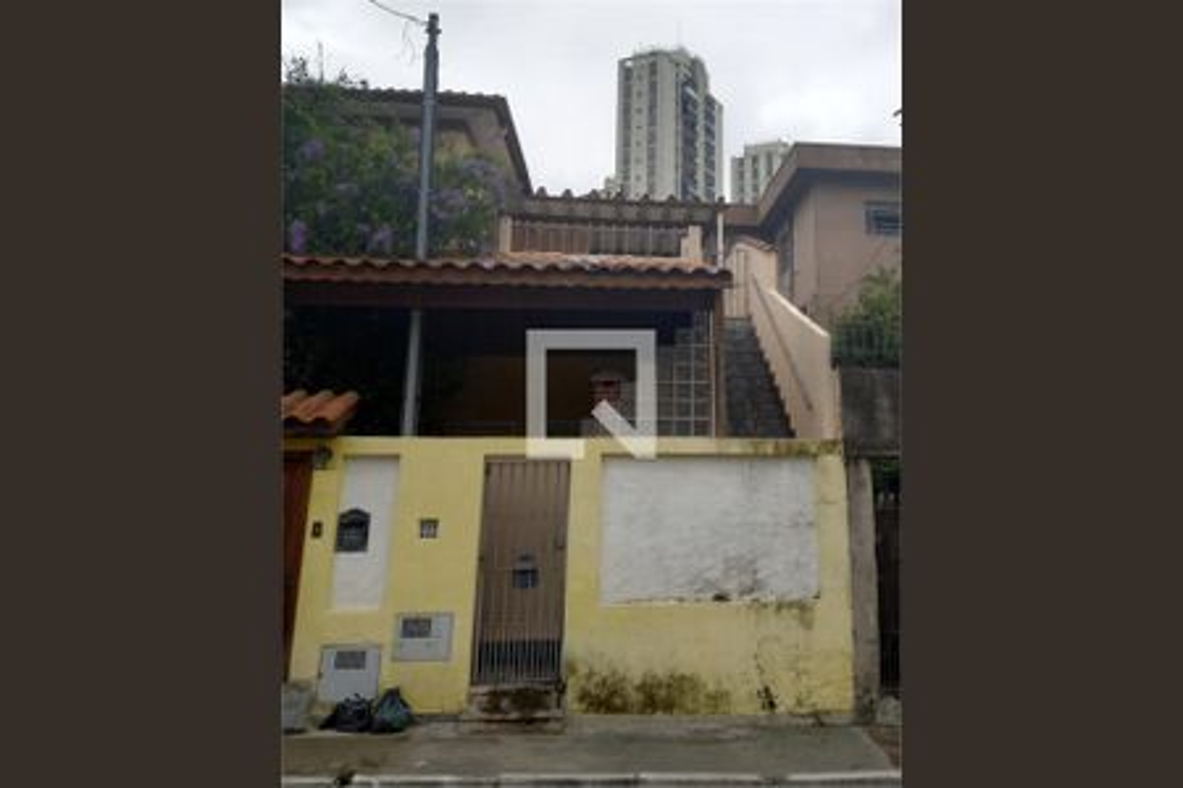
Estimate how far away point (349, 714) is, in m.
5.98
